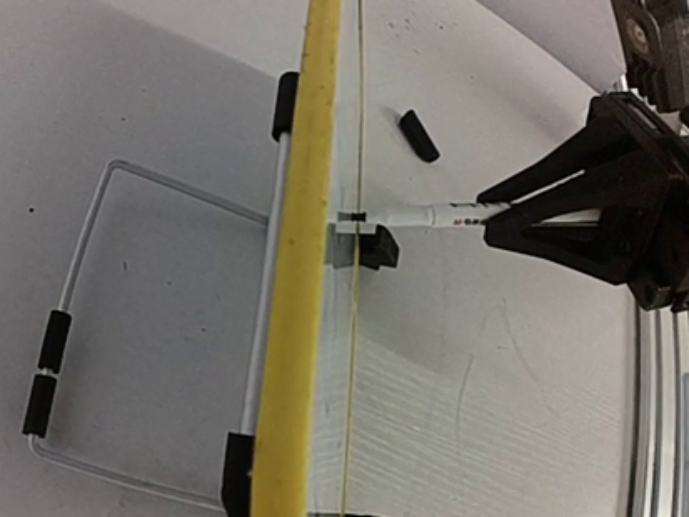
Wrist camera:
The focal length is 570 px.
What's the distance to the surface at 236,229 from the camera position? Use inches. Roughly is fine. Tell me briefly.
=> I'd estimate 12 inches.
I want to know how far the surface at 119,24 is from the camera. Use inches. Roughly is fine. Tell me briefly.
=> Roughly 14 inches from the viewpoint.
distance the surface at 254,247 and the surface at 2,357
Use inches. Roughly is fine. Tell me briefly.
=> approx 6 inches
